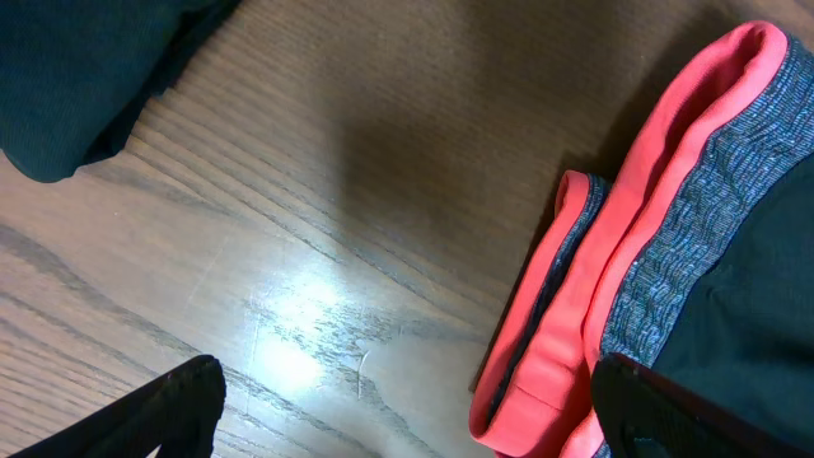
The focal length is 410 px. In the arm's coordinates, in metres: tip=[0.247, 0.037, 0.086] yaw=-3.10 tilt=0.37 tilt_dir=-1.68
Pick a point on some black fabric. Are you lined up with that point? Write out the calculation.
Black fabric: at (94, 52)
Spot straight below the gripper: (396, 281)
Gap right in the image: about -0.106 m
Gap up in the image: about 0.090 m
Image right, in the arm's axes = (cos(yaw), sin(yaw)) = (cos(-3.10), sin(-3.10)) = (-0.999, -0.042)
Image up, in the arm's axes = (-sin(yaw), cos(yaw)) = (0.042, -0.999)
Move = gap right * image right + gap up * image up = -0.106 * (-0.999, -0.042) + 0.090 * (0.042, -0.999) = (0.110, -0.085) m
New position = tip + move = (0.247, 0.037) + (0.110, -0.085) = (0.357, -0.048) m
Distance to move = sqrt(0.110^2 + (-0.085)^2) = 0.139 m
Lined up (within 0.02 m)? 0.139 >= 0.02, so no
